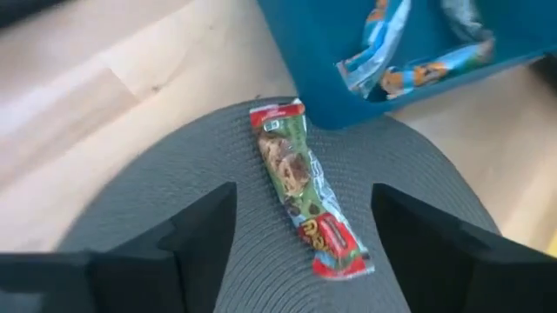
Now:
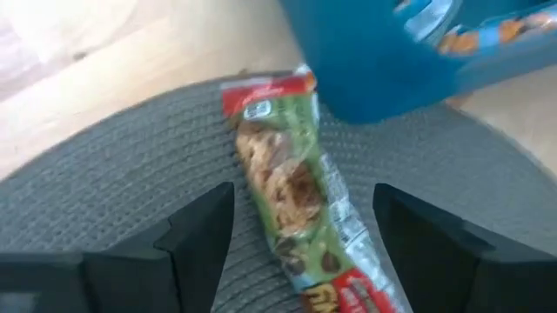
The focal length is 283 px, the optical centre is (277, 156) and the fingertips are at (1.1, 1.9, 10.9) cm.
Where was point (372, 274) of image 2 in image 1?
[336, 214]
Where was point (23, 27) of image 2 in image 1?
[119, 71]
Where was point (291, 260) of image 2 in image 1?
[292, 208]
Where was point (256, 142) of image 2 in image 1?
[271, 143]
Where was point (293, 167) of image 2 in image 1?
[293, 158]
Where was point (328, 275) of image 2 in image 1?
[313, 215]
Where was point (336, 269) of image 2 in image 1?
[317, 213]
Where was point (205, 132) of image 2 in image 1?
[237, 137]
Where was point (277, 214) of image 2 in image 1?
[285, 183]
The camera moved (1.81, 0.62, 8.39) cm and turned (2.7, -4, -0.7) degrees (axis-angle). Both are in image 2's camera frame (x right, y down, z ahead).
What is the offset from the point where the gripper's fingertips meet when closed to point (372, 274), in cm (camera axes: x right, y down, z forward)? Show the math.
Same point in image 1: (336, 214)
Lens distortion: small
Corrected for the turn = (336, 214) rotated by (-2.7, 4, 0.7) degrees = (357, 230)
Parallax in y = 230 - 274 = -44 px
Pixels from centre = 230 - 156 = 74 px
Depth = (focal length * move down - pixels from centre * move ahead) / parallax = (283 * 0.62 - 74 * 8.39) / (-44) = (175.46 - 620.86) / (-44) = -445.4 / (-44) = 10.1 cm
Right of the camera = (x - centre x) * depth / focal length = (372 - 277) * 10.1 / 283 = 3.4 cm
Down from the camera = (y - centre y) * depth / focal length = (274 - 156) * 10.1 / 283 = 4.2 cm
Offset = (right, down, depth) - fingertips = (3.4, 4.2, 10.1) - (1.1, 1.9, 10.9) = (2.3, 2.3, -0.8) cm
Between the fingers? no
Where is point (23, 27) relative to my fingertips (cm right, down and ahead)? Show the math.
Same point in image 1: (119, 71)
Lens distortion: small
Corrected for the turn = (119, 71) rotated by (-2.7, 4, 0.7) degrees = (147, 86)
Parallax in x = 147 - 23 = 124 px
Pixels from centre = 147 - 277 = -130 px
Depth = (focal length * move right - pixels from centre * move ahead) / parallax = (283 * 1.81 - (-130) * 8.39) / 124 = (512.23 - (-1090.7)) / 124 = 1602.93 / 124 = 12.9 cm
Right of the camera ~ -11.7 cm
Down from the camera ~ -6.0 cm
Offset = (right, down, depth) - fingertips = (-11.7, -6.0, 12.9) - (1.1, 1.9, 10.9) = (-12.8, -7.9, 2.0) cm
Between the fingers? no
